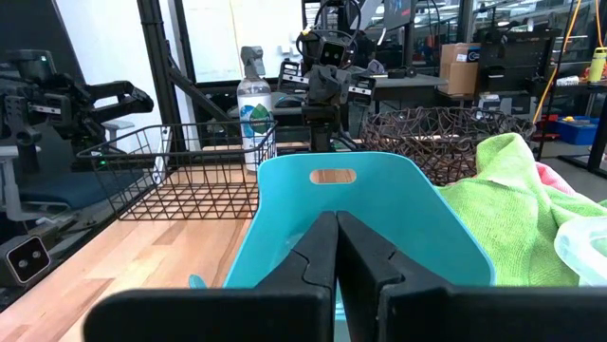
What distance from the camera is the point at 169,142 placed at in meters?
0.714

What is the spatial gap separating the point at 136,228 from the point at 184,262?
14.8 cm

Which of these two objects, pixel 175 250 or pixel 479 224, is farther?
pixel 175 250

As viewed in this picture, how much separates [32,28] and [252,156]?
93.27 inches

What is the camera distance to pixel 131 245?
0.448 meters

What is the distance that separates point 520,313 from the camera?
0.035 m

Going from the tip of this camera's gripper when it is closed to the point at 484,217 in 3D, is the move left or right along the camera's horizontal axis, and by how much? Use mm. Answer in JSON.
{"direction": "right", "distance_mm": 166}

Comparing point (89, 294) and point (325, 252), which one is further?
point (89, 294)

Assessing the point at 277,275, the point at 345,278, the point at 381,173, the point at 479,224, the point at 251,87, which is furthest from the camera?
the point at 251,87

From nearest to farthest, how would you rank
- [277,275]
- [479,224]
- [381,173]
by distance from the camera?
[277,275]
[479,224]
[381,173]

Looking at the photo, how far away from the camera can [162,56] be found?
2.219 ft

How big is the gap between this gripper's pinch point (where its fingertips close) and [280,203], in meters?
0.300

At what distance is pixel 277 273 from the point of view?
6.4cm

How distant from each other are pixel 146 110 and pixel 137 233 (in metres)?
0.640

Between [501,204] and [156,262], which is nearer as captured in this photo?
[501,204]

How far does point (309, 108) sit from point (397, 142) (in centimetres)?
20.6

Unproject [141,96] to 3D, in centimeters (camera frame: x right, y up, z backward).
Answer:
(-51.2, 23.8, -96.4)

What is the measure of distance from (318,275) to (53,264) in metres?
0.490

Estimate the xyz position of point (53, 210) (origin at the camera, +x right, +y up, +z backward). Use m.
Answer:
(-1.360, -0.207, -1.653)

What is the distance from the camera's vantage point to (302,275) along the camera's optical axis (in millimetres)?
62

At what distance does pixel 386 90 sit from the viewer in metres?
1.098

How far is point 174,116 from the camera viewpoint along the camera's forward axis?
72.2 cm

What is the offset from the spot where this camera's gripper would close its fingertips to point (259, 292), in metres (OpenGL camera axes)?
(-0.016, 0.005, 0.073)

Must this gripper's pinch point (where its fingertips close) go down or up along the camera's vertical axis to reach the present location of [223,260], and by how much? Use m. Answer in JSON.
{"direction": "down", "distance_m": 0.098}

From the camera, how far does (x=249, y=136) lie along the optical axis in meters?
0.654

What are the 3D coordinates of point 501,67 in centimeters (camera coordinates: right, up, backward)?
(142.4, 75.4, -220.9)

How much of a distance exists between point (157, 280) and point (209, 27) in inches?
123.83
